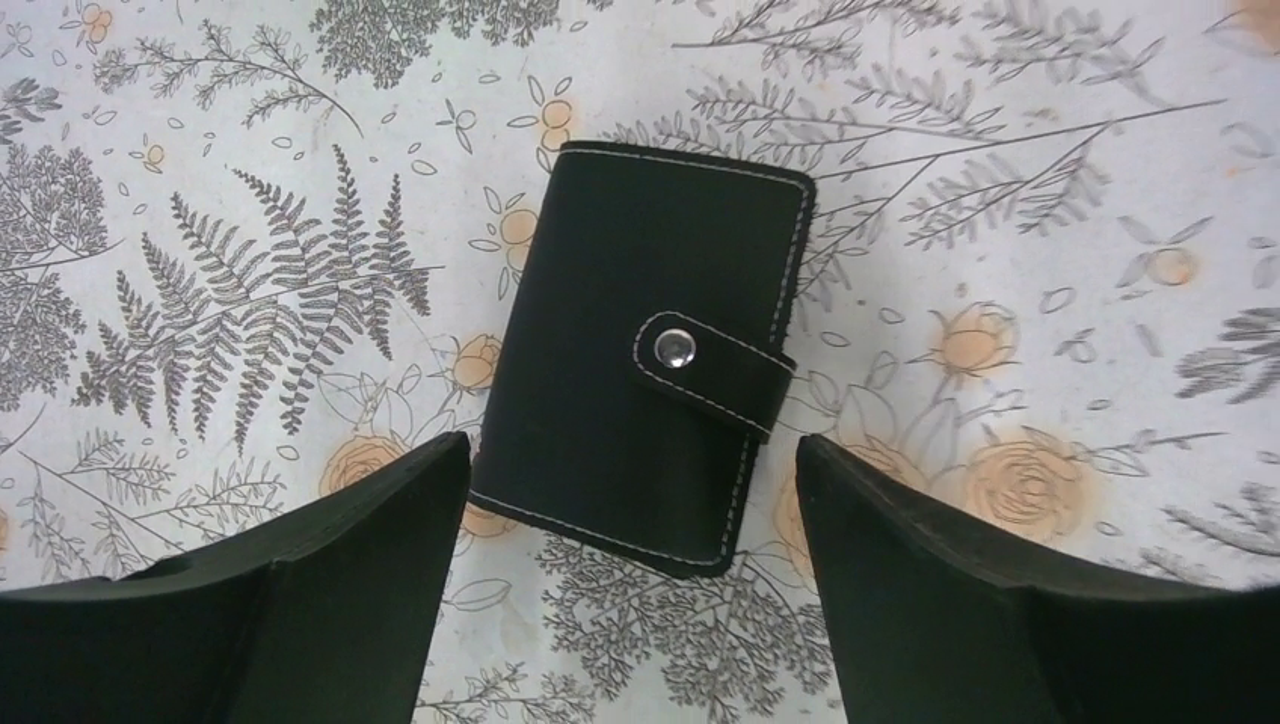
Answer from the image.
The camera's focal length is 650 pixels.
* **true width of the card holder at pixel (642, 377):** 7.7cm
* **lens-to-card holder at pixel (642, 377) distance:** 16.3cm
